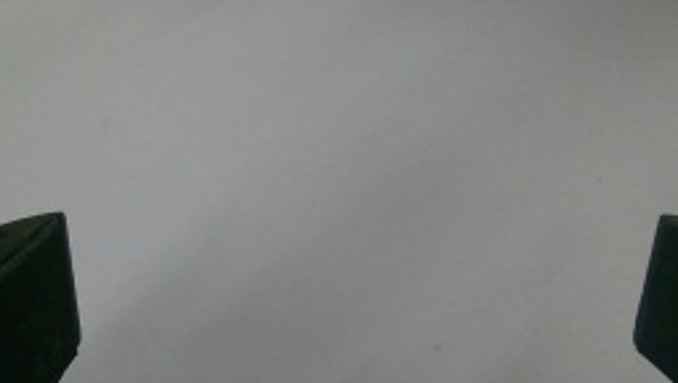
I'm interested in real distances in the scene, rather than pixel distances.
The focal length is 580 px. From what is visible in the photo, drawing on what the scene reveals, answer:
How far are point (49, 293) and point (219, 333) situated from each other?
0.079 meters

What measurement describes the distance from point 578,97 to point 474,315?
0.283ft

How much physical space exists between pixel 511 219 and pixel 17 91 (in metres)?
0.177

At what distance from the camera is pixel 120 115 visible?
0.647 feet

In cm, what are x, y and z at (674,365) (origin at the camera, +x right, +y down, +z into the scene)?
(5.2, 2.7, 9.0)

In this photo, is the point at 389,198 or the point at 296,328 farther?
the point at 389,198

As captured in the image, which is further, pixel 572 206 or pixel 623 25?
pixel 623 25

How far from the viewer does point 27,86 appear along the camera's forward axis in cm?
20.7

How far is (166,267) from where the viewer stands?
164 mm

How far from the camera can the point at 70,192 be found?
0.589 feet

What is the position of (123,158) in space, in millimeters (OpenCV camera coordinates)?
(-71, -11, 187)

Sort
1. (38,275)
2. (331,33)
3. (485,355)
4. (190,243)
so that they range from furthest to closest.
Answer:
(331,33), (190,243), (485,355), (38,275)

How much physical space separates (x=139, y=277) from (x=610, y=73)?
165 mm

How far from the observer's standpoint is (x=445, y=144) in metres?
0.185

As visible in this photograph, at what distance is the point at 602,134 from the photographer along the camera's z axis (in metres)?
0.183

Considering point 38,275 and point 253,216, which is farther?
point 253,216

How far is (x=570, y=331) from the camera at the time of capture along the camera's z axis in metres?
0.148

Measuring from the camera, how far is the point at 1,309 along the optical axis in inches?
2.62

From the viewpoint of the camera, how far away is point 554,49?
0.206 metres

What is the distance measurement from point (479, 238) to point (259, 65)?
0.100 meters

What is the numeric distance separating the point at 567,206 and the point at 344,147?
0.069 meters

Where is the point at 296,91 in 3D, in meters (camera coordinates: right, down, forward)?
(-0.015, -0.034, 0.200)

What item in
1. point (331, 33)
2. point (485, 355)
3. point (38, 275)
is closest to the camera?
point (38, 275)
